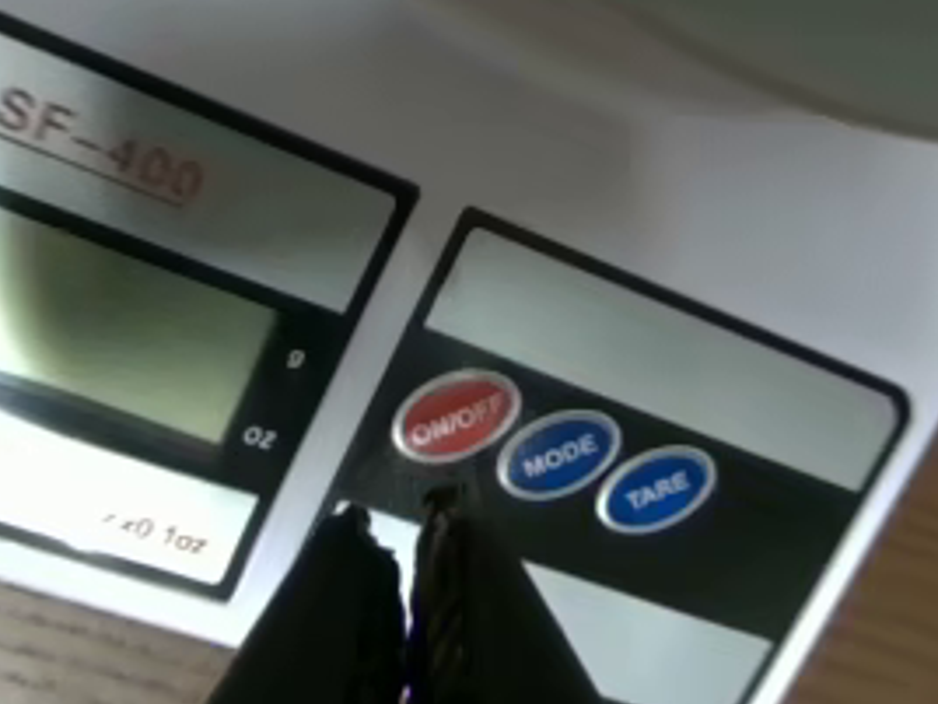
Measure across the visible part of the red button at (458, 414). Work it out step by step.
True span ≈ 1.6 cm
Edges: (395, 446), (517, 385)
Span in pixels = √((517 − 395)² + (446 − 385)²) = 136 px
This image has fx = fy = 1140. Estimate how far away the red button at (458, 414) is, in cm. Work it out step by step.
Distance = focal length × true span ÷ span in pixels = 1140 × 1.6 ÷ 136 = 13.4 cm
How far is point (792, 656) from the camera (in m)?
0.155
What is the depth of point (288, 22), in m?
0.121
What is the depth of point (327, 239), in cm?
12.8
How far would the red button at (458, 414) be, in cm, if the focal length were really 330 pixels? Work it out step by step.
Distance = focal length × true span ÷ span in pixels = 330 × 1.6 ÷ 136 = 3.9 cm
